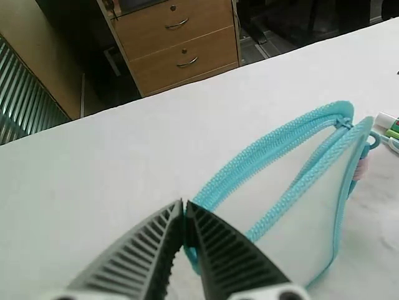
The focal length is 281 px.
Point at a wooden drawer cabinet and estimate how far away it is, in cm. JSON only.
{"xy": [156, 48], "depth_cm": 156.8}
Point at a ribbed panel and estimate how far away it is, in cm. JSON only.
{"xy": [25, 101], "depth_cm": 119.8}
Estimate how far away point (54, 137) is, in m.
0.639
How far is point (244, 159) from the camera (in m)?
0.151
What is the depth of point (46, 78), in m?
1.461
